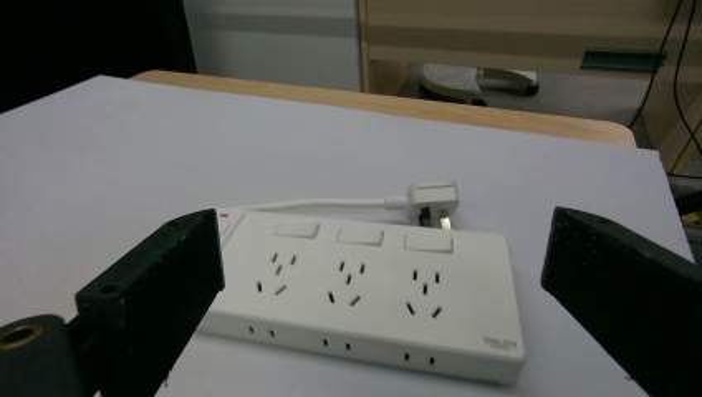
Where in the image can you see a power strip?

[365, 291]

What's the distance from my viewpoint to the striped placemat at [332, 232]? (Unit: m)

no striped placemat in view

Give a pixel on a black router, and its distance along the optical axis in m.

not in frame

